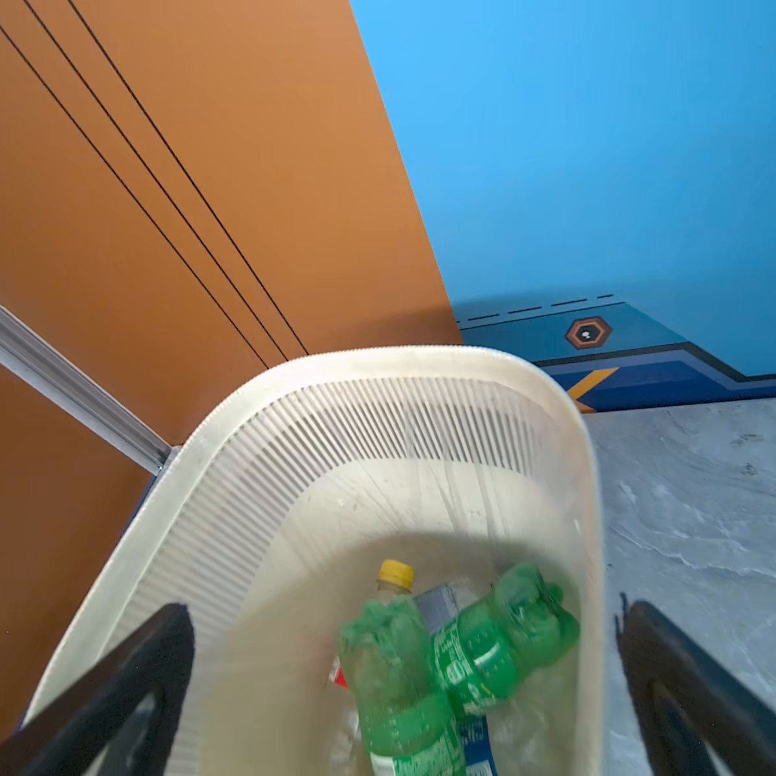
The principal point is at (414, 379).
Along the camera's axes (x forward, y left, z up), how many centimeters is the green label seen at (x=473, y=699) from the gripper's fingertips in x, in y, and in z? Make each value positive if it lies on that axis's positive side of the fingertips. (20.9, -4.9, -16.0)
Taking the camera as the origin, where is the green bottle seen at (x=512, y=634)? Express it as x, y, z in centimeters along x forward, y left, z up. (30.3, -7.5, -16.9)
